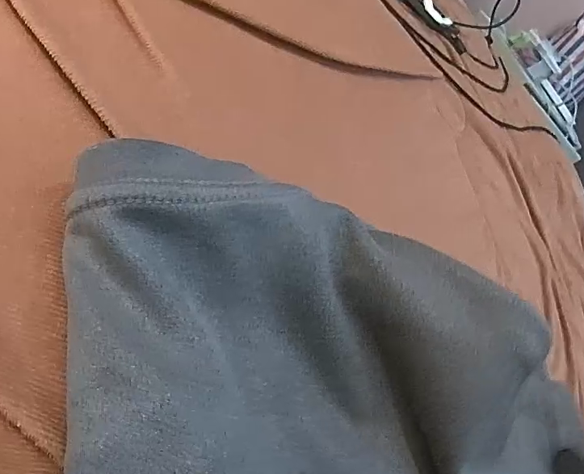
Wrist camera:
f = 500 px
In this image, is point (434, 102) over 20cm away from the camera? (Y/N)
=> Y.
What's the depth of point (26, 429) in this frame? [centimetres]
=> 11.0
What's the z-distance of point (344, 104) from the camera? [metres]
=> 0.327
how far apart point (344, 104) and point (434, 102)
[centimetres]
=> 14.8
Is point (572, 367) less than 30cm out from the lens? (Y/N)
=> N.
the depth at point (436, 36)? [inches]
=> 20.0
